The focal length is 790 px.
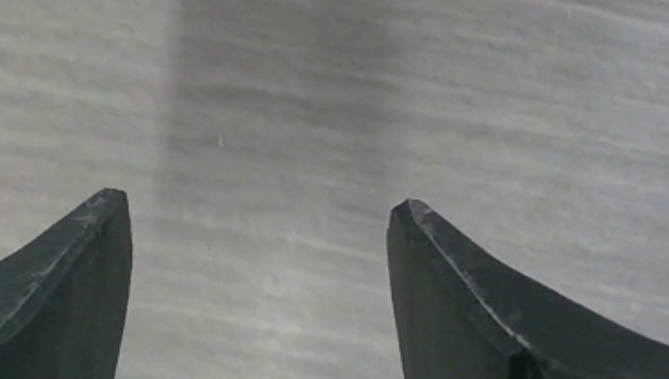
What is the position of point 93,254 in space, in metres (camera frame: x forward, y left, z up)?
(0.113, 0.035, -0.009)

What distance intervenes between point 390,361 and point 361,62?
0.272ft

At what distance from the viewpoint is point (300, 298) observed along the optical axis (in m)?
0.22

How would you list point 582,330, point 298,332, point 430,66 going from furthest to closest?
point 298,332 → point 430,66 → point 582,330

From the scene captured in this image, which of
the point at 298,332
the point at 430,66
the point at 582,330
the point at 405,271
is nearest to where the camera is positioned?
the point at 582,330

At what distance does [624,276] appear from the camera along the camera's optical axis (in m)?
0.21

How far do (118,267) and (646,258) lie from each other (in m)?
0.14

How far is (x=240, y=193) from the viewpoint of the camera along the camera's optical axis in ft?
0.69

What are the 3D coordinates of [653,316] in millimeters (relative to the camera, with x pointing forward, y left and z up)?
(215, -83, -33)

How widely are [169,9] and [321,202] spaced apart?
6.4cm

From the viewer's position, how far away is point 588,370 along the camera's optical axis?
7.0cm

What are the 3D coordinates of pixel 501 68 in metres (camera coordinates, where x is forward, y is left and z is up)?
(0.197, -0.041, 0.030)

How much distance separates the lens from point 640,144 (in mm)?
201

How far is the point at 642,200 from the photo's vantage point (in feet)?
0.67

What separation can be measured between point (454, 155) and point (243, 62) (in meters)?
0.06

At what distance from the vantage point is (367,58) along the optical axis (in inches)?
7.76

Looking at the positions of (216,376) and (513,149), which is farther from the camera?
(216,376)

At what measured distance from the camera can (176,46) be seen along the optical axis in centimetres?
19.8

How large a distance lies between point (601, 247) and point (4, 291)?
15.8 centimetres

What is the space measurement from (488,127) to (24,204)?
4.97 inches

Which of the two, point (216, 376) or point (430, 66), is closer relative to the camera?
point (430, 66)

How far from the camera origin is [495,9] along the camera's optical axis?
19.3 cm

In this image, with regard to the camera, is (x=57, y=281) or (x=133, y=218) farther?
(x=133, y=218)
